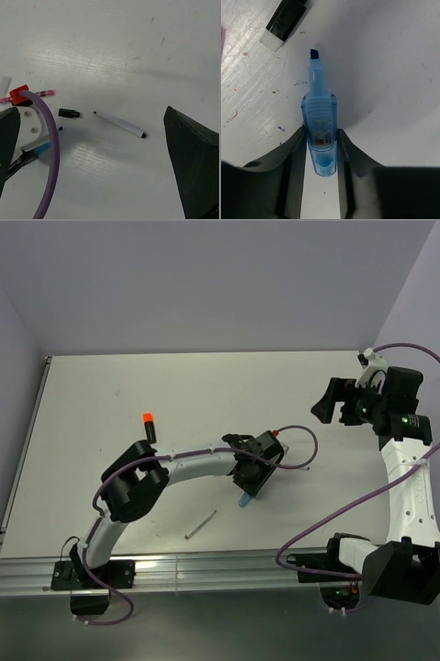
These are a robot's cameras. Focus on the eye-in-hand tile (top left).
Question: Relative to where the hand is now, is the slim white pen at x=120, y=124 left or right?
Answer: Right

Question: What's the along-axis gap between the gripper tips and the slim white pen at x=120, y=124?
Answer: Approximately 0.118 m

